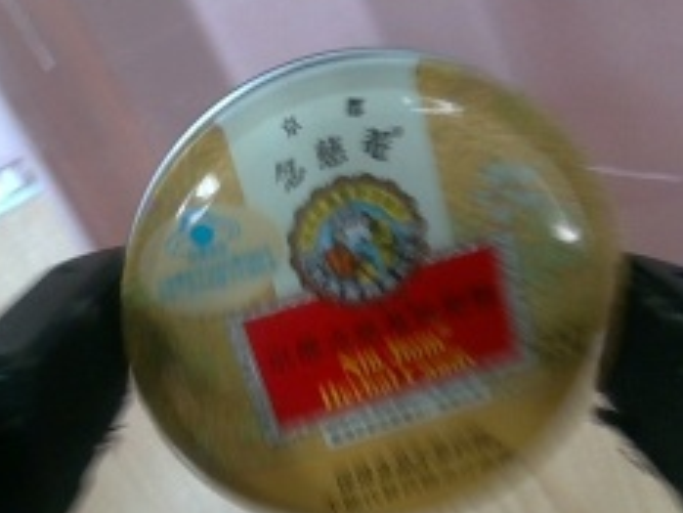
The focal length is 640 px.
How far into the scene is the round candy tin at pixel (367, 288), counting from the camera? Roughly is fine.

around 8 cm

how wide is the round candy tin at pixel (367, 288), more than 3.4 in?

no

